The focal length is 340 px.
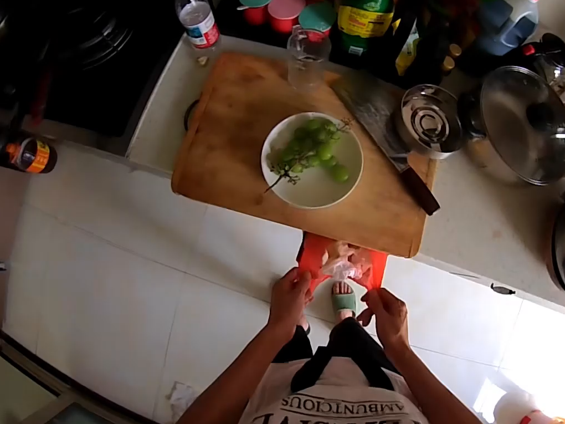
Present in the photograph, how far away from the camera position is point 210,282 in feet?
5.153

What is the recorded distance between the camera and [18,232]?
1584 millimetres

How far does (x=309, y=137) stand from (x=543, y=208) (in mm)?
544

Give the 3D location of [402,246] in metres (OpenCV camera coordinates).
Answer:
(0.222, 0.062, 0.604)

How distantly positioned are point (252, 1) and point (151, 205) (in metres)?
1.161

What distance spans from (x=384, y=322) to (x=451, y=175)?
0.350m

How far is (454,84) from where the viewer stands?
732 millimetres

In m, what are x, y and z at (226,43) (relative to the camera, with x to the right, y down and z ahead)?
(-0.128, -0.370, 0.674)

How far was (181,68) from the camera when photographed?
684 millimetres

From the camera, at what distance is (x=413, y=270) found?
144.0 cm

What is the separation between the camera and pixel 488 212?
645mm

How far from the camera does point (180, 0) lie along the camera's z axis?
509mm

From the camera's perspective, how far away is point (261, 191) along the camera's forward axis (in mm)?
623

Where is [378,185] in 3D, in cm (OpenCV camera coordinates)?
(17.6, -5.1, 61.0)

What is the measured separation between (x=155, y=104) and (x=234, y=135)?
0.690 ft

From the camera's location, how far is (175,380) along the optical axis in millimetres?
1335

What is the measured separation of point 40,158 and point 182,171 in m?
1.286

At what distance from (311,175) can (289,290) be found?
200 millimetres
